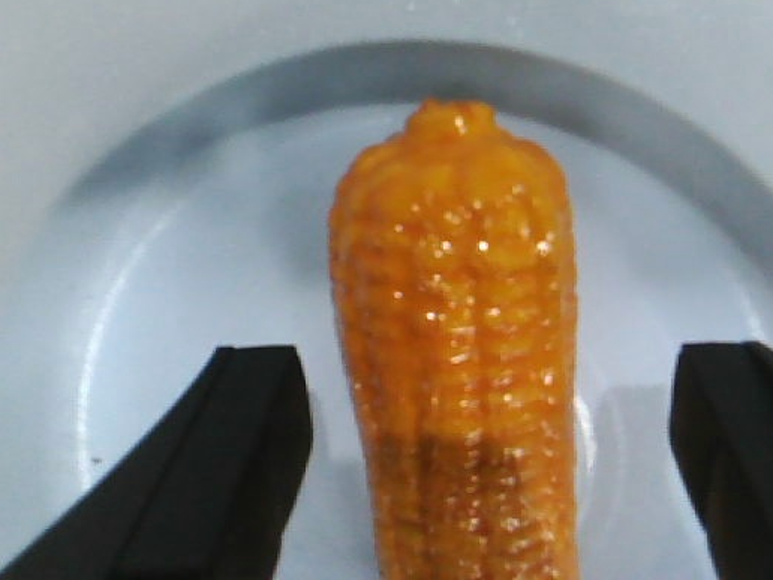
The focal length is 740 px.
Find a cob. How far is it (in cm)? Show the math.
Pixel: (457, 357)
Edge pixels: (342, 340), (576, 340)
Span in the image = 576 - 342 = 234 px
Physical span ~ 3.9 cm
Distance = focal length * physical span / span in the image = 740 * 3.9 / 234 = 12.3 cm
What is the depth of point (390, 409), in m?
0.119
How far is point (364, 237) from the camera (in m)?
0.115
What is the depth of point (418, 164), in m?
0.115
